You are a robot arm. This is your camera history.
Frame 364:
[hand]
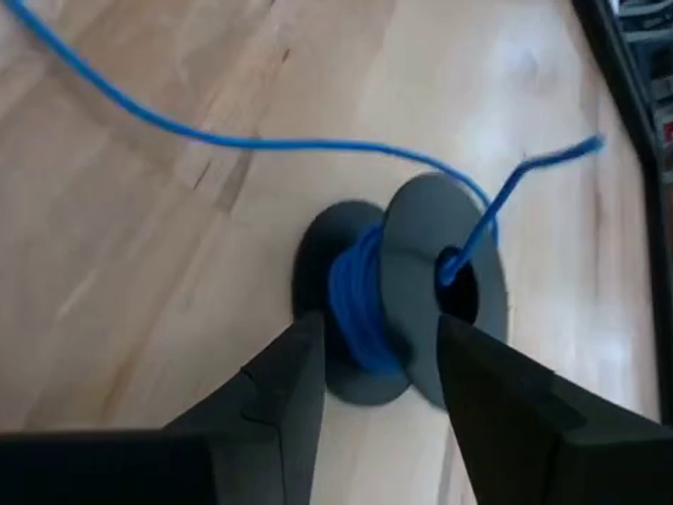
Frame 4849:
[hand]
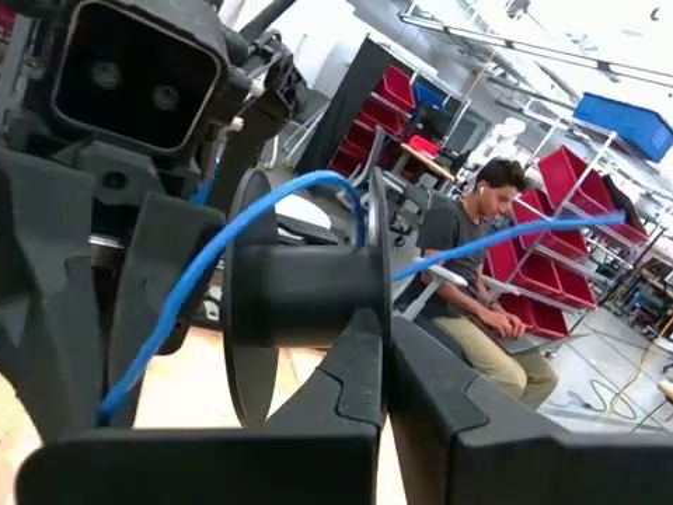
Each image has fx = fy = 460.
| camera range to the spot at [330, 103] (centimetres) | 510.5 |
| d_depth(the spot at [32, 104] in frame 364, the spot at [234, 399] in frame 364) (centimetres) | 2.1 |
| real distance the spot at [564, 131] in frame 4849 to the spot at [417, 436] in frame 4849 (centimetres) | 384.5 |
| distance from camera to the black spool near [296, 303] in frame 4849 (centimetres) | 12.0 |
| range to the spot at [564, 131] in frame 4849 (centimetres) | 338.9 |
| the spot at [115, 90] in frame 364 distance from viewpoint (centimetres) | 9.6 |
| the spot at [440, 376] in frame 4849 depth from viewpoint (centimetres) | 7.1 |
